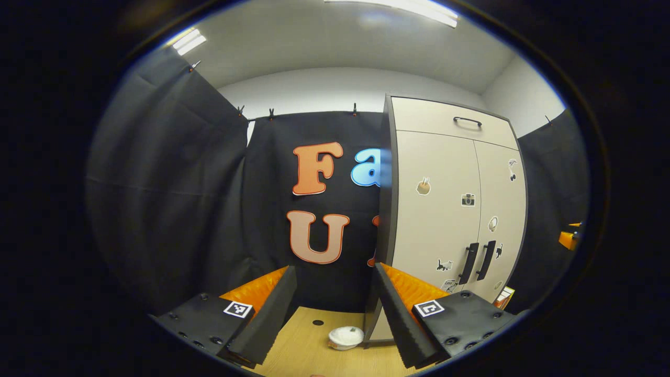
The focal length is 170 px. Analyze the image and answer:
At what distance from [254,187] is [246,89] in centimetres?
130.0

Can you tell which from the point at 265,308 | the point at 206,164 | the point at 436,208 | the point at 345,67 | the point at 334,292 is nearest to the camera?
the point at 265,308

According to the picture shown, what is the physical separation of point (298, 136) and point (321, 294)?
3.415 feet

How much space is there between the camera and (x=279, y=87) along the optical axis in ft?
3.810

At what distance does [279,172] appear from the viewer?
2.890 ft

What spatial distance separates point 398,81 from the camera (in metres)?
1.377

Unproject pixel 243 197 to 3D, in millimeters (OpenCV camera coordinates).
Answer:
(-499, 31, 821)

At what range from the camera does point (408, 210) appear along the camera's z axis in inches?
16.14

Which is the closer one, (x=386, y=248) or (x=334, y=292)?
(x=386, y=248)

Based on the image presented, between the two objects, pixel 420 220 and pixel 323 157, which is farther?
pixel 323 157

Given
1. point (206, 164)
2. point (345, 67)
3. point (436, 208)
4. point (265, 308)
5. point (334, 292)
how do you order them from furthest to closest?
1. point (345, 67)
2. point (334, 292)
3. point (206, 164)
4. point (436, 208)
5. point (265, 308)

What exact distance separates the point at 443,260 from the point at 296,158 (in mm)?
849

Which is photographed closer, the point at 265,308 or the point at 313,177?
the point at 265,308

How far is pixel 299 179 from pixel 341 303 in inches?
33.05

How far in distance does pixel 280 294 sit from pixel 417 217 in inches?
15.97

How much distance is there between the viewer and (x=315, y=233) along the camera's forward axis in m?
0.816

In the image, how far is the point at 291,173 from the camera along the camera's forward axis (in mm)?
870

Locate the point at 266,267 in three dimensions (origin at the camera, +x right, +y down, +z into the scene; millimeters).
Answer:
(-388, 486, 809)

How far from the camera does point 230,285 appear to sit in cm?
59.8

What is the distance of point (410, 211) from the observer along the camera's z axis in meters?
0.409

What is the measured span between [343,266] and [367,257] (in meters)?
0.135

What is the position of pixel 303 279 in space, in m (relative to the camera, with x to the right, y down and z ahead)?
(-0.176, 0.556, 0.806)

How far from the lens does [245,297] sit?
79 millimetres
